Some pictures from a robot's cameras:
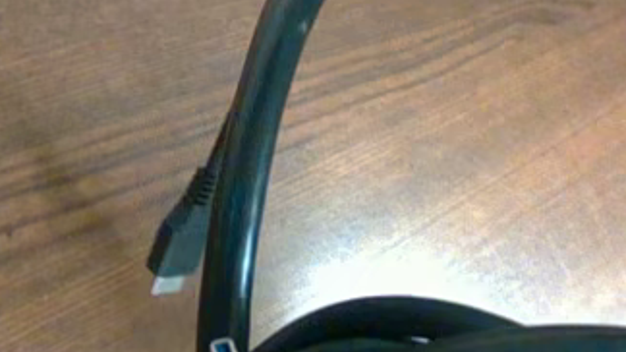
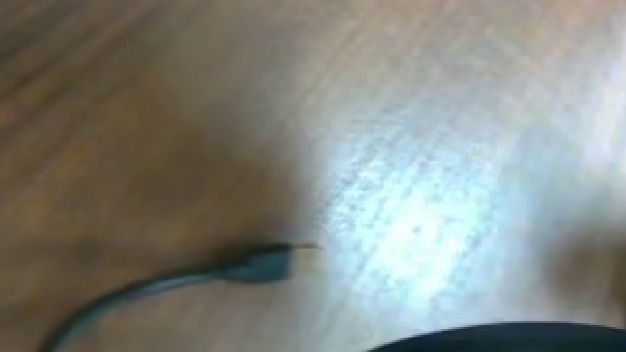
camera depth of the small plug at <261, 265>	24.7 cm.
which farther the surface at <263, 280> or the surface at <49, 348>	The surface at <263, 280>.
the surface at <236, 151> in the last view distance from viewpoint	25.6 cm.
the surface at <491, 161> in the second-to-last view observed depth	38.8 cm.
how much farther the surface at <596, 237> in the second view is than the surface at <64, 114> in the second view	15.8 cm.
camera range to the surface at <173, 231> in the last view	23.0 cm.
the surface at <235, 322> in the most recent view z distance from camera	23.3 cm.
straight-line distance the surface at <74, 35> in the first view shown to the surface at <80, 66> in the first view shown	1.3 cm.
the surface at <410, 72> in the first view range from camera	36.1 cm.
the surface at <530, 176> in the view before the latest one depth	40.7 cm.
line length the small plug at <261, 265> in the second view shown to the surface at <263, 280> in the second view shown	0.6 cm.
